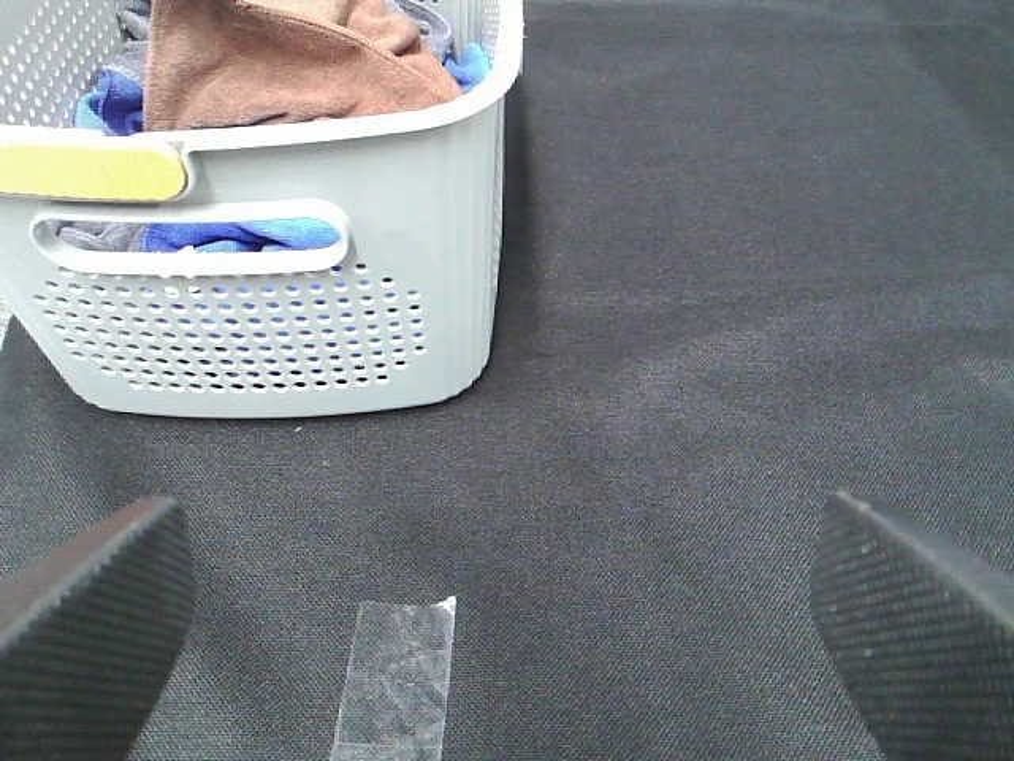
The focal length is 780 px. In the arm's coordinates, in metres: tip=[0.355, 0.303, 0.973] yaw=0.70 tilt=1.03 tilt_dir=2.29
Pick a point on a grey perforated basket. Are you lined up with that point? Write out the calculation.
Grey perforated basket: at (271, 303)
Going straight down, the gripper lands: below the picture
Error right in the picture ≈ -0.102 m
Error up in the picture ≈ 0.174 m
Picture right, in the arm's axes = (cos(yaw), sin(yaw)) = (cos(0.70), sin(0.70)) = (0.765, 0.644)
Picture up, in the arm's axes = (-sin(yaw), cos(yaw)) = (-0.644, 0.765)
Move = error right × picture right + error up × picture up = -0.102 × (0.765, 0.644) + 0.174 × (-0.644, 0.765) = (-0.190, 0.067) m
Target = tip + move = (0.355, 0.303) + (-0.190, 0.067) = (0.165, 0.370) m
Distance to move = √((-0.190)² + 0.067²) = 0.201 m
Lined up (within 0.02 m)? 0.201 ≥ 0.02, so no
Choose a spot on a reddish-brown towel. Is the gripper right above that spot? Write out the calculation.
Reddish-brown towel: at (287, 65)
Going straight down, the gripper lands: below the picture
Error right in the picture ≈ -0.131 m
Error up in the picture ≈ 0.373 m
Picture right, in the arm's axes = (cos(yaw), sin(yaw)) = (cos(0.70), sin(0.70)) = (0.765, 0.644)
Picture up, in the arm's axes = (-sin(yaw), cos(yaw)) = (-0.644, 0.765)
Move = error right × picture right + error up × picture up = -0.131 × (0.765, 0.644) + 0.373 × (-0.644, 0.765) = (-0.340, 0.201) m
Target = tip + move = (0.355, 0.303) + (-0.340, 0.201) = (0.015, 0.504) m
Distance to move = √((-0.340)² + 0.201²) = 0.395 m
Lined up (within 0.02 m)? 0.395 ≥ 0.02, so no
